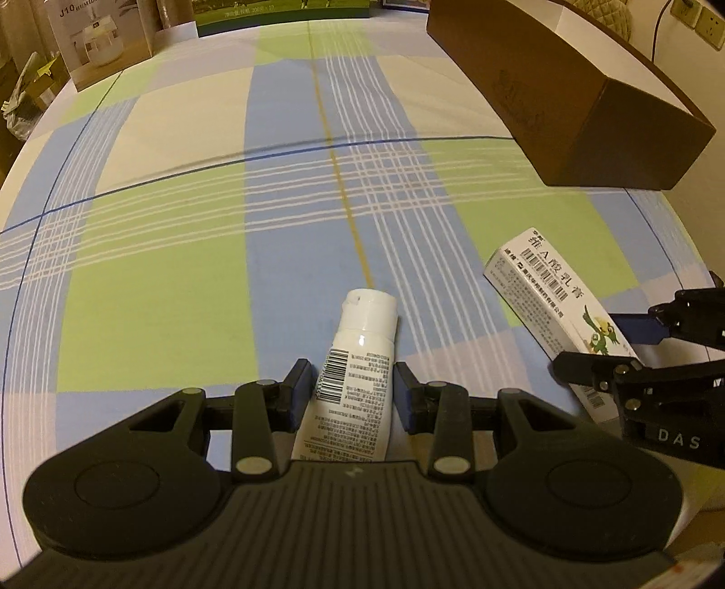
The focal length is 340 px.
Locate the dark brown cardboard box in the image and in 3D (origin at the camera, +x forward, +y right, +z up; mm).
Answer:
[589, 108], at (172, 168, 128)

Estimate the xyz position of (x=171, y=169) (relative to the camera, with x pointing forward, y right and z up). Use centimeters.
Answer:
(23.9, -15.1, 9.8)

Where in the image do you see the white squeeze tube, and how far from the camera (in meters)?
[357,363], 0.145 meters

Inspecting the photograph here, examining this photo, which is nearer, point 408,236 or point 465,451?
point 465,451

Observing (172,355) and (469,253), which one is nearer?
(172,355)

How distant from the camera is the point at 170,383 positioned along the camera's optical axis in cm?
16.2

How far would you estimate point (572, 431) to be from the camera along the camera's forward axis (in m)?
0.063

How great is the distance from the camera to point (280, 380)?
0.551 ft

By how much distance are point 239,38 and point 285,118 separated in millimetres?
246

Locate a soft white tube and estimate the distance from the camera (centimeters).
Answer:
[350,384], 14.0 centimeters

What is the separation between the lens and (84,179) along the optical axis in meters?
0.235

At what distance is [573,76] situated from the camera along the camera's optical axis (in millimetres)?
175

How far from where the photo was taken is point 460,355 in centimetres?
17.8

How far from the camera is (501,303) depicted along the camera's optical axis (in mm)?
195

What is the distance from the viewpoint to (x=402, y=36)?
14.87 inches

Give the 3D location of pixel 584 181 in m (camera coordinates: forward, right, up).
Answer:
(0.246, 0.212, 0.098)

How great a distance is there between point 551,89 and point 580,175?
0.081 meters

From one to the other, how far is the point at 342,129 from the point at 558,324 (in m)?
0.223

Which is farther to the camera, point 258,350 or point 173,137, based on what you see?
point 173,137

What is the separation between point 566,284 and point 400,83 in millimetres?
267
